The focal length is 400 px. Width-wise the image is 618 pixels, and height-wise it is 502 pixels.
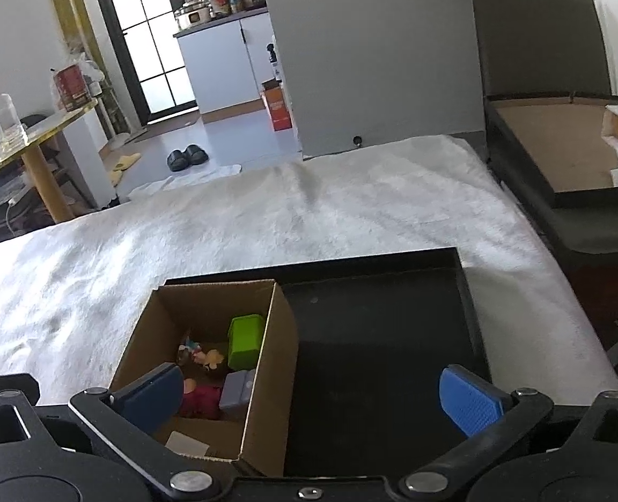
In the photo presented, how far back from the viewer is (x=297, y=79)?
164.5 cm

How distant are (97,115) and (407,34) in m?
2.64

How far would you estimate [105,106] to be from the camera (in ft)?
9.91

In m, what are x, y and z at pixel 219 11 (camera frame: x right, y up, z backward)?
(-0.666, 1.789, -2.540)

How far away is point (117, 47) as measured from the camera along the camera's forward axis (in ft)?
9.47

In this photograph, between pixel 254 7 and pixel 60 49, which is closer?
pixel 60 49

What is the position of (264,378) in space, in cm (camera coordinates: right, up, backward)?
(-3.9, -11.3, -34.0)

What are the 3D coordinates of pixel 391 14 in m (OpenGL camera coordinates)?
(0.349, 1.012, -1.467)

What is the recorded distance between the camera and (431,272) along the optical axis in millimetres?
516

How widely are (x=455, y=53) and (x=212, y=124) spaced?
192.1 cm

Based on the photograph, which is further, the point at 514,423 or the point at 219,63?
the point at 219,63

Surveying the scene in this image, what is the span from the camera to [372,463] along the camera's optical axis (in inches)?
13.25

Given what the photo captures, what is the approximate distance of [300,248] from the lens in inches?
25.21

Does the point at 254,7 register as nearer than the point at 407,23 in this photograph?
No

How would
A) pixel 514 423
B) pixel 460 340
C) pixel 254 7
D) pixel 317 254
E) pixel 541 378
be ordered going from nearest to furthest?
pixel 514 423 < pixel 541 378 < pixel 460 340 < pixel 317 254 < pixel 254 7

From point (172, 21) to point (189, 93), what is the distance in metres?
0.69

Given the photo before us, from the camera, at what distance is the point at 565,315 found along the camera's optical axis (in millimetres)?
404

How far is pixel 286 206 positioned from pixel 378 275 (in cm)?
28.7

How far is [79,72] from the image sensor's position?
107.4cm

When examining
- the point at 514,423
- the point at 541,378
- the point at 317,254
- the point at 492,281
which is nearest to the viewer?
the point at 514,423

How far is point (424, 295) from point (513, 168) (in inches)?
16.84

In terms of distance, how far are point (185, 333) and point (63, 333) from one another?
11.37 inches

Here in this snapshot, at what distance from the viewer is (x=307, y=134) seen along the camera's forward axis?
1809 millimetres
